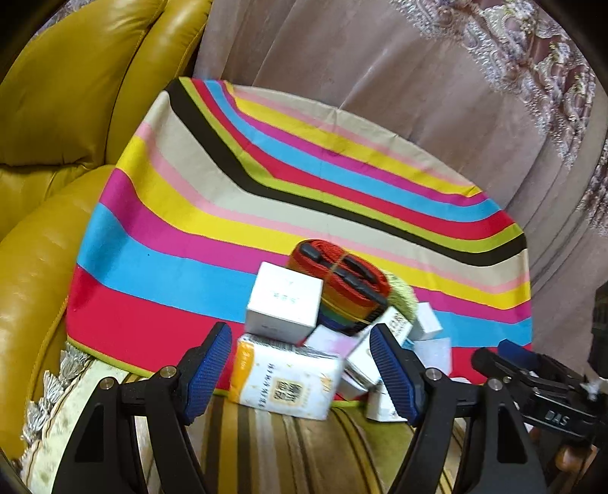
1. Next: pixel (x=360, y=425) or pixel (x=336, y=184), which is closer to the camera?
pixel (x=360, y=425)
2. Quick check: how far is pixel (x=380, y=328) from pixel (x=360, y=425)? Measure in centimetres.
about 11.0 cm
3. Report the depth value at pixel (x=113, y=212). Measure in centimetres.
about 18.1 cm
